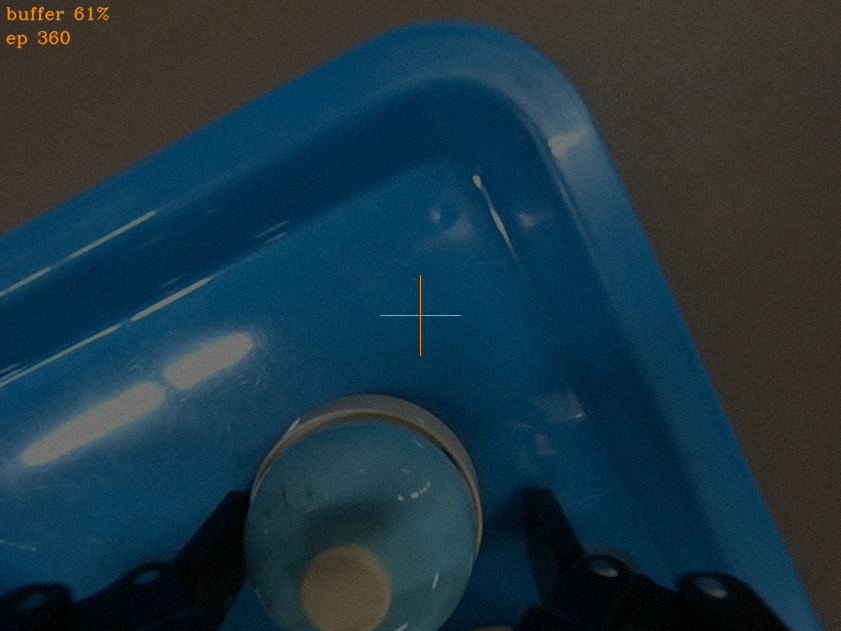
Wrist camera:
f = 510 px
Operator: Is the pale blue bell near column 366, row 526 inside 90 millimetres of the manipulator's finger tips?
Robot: Yes
